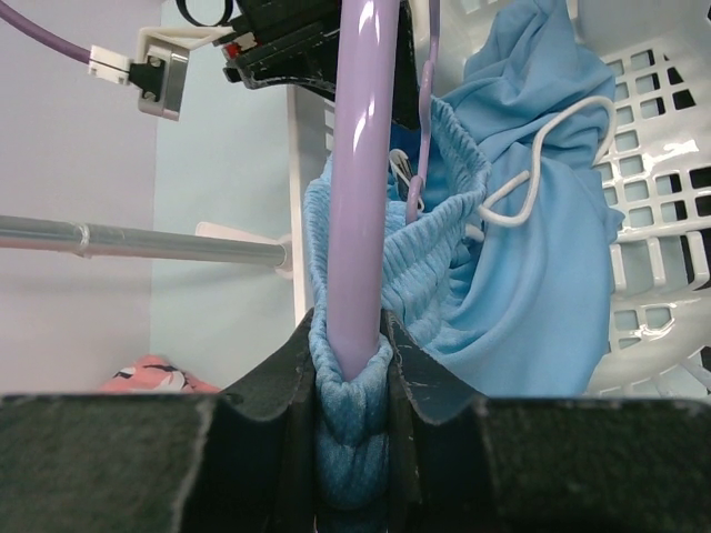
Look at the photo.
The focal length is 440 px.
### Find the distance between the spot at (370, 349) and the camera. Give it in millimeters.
101 mm

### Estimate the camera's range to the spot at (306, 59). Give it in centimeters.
23.9 cm

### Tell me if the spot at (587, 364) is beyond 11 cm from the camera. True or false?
true

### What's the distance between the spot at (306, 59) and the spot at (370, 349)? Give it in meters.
0.195 m

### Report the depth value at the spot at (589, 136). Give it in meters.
0.347 m

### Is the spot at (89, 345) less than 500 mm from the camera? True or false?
false

